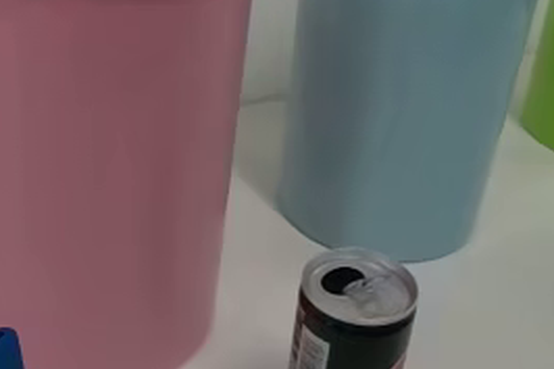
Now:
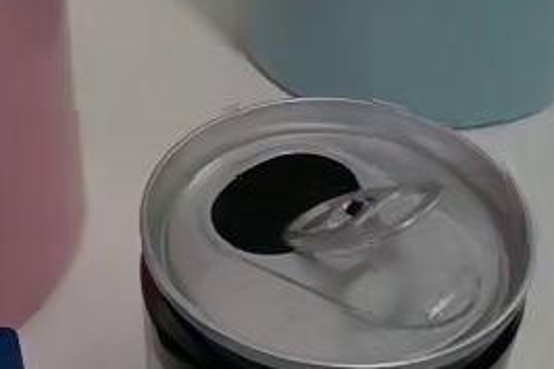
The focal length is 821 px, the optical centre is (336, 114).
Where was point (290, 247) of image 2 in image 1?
[345, 293]
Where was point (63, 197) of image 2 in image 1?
[215, 288]
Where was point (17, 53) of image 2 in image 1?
[217, 223]
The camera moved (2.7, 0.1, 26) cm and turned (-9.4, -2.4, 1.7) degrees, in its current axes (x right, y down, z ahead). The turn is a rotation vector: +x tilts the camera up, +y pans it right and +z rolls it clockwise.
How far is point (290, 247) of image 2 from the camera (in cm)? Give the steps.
In image 1: (345, 293)
Lens distortion: small
Without the rotation = (345, 293) rotated by (9.4, 2.4, -1.7) degrees = (382, 155)
Parallax in x = 382 - 290 = 92 px
Pixels from centre = 382 - 336 = 46 px
Depth = (focal length · move right - pixels from centre · move ahead) / parallax = (821 · 2.7 - 46 · 26) / 92 = (2216.7 - 1196) / 92 = 1020.7 / 92 = 11.1 cm
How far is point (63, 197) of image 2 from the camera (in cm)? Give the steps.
In image 1: (215, 288)
Lens distortion: small
Without the rotation = (215, 288) rotated by (9.4, 2.4, -1.7) degrees = (255, 153)
Parallax in x = 255 - 63 = 192 px
Pixels from centre = 255 - 336 = -81 px
Depth = (focal length · move right - pixels from centre · move ahead) / parallax = (821 · 2.7 - (-81) · 26) / 192 = (2216.7 - (-2106)) / 192 = 4322.7 / 192 = 22.5 cm
